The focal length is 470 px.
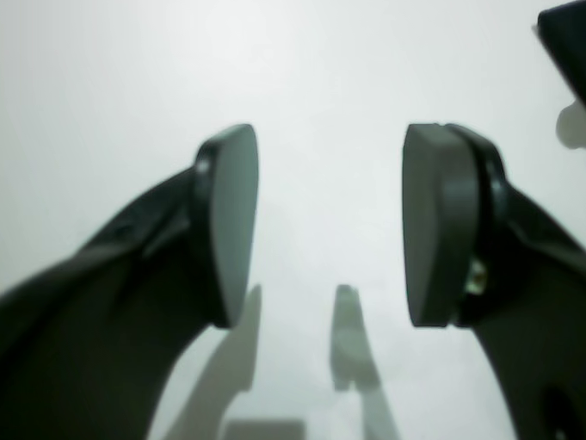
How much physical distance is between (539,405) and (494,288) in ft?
0.067

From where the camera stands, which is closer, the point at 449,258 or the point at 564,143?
the point at 449,258

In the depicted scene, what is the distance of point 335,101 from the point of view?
253mm

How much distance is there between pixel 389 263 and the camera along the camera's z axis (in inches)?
9.01

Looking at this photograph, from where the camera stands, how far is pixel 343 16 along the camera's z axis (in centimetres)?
26.5

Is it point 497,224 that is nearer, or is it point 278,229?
point 497,224

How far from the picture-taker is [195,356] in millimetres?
230

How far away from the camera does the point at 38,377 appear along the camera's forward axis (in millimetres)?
60

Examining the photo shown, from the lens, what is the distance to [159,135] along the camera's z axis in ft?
0.856

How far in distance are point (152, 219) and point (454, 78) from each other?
0.701 feet

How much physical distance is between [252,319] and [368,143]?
4.22 inches

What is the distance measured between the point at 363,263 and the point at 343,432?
0.252 ft

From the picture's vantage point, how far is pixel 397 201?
9.27 inches

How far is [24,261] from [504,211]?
245 mm

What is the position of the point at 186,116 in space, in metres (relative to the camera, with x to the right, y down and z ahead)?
(-0.057, -0.057, 0.262)

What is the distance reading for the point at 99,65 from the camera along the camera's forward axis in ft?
0.905

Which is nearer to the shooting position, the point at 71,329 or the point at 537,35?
the point at 71,329

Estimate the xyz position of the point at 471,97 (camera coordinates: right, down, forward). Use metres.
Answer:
(0.098, -0.067, 0.244)

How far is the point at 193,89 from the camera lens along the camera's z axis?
10.44 inches

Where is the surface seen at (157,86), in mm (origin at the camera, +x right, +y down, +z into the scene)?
(-74, -75, 268)

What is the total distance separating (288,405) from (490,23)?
23.0cm
